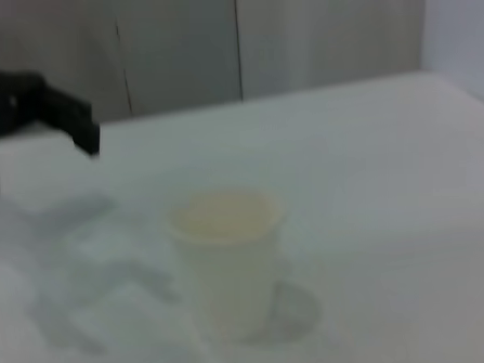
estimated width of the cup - 6.3 centimeters
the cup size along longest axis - 10.0 centimeters
